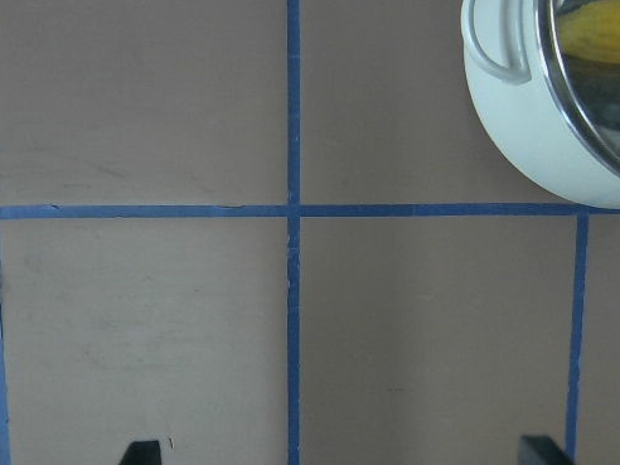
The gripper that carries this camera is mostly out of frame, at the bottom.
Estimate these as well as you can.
<question>What distance along the pointing axis separates the jaws from the pot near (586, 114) (inches)? Roughly is fine. Use a full sentence.</question>
<answer>Along where the gripper points, the separation between its tips and the pot is 8 inches.</answer>
<question>Aligning with the pot. Lateral correction? Vertical correction (inches)? Roughly is fine. Use a full sentence.</question>
<answer>Centering the claw on the pot means moving it 6 inches right and 4 inches up.</answer>
<question>What left/right and up/down correction puts the lid dead ahead of the jaws (inches)? Roughly is fine. Use a full sentence.</question>
<answer>The lateral and vertical move bringing the gripper in line with the lid is 8 inches right and 8 inches up.</answer>
<question>how far is the lid in front of gripper along the direction its pointing
Answer in inches. Roughly is fine. Use a full sentence.</question>
<answer>The lid lies ahead of the gripper tips, along the gripper axis, by 10 inches.</answer>
